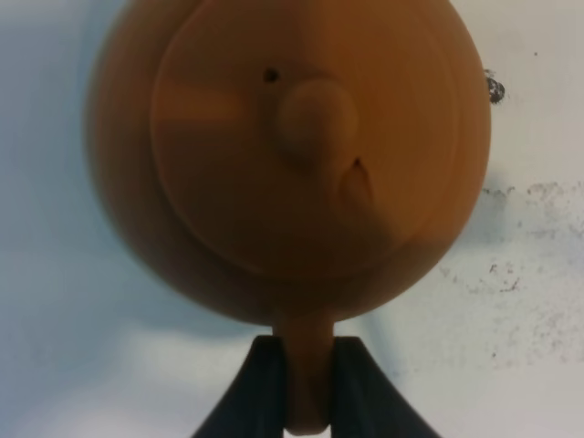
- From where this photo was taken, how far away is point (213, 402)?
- Approx. 17.1 cm.
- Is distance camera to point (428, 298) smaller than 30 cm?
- Yes.
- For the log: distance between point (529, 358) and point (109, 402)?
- Approx. 13.3 cm.
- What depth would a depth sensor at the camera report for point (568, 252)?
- Approx. 17.9 cm.
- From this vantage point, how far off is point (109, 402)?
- Approx. 16.8 cm.
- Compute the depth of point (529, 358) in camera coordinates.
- Approx. 18.1 cm.
